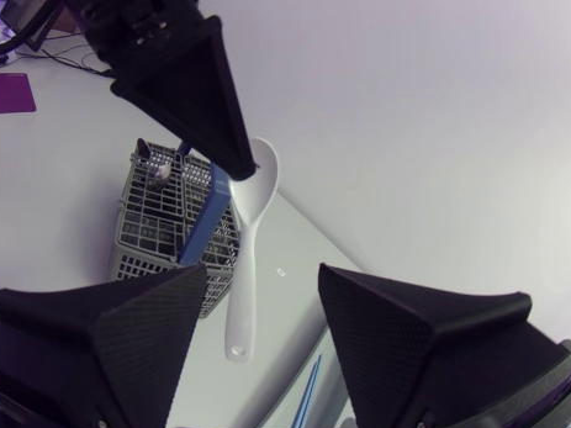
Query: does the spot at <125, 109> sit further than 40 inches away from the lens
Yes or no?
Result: No.
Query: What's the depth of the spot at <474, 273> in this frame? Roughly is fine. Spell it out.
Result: Twenty-four inches.
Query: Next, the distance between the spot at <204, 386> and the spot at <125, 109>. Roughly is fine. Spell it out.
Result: Twenty-eight inches.
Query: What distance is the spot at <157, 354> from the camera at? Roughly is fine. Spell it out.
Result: Three inches.
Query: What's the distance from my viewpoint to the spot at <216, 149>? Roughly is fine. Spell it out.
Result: Five inches.
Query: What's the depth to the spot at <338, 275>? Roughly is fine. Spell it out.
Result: Four inches.
